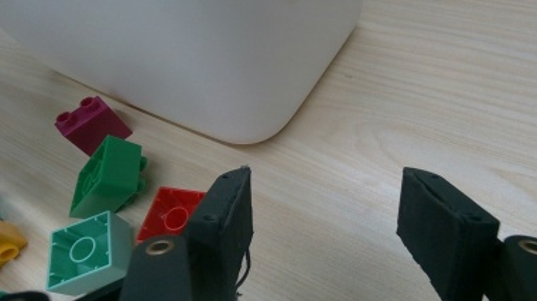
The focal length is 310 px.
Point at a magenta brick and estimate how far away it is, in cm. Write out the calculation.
Position in the image: (92, 123)
Edge pixels: (75, 143), (110, 108)
Size in the image = sqrt((110 - 75)^2 + (143 - 108)^2) = 49 px
Physical size: about 3.1 cm
Distance from the camera = focal length * physical size / size in the image = 310 * 3.1 / 49 = 19.6 cm
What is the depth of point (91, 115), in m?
0.194
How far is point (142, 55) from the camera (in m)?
0.153
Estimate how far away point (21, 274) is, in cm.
17.4
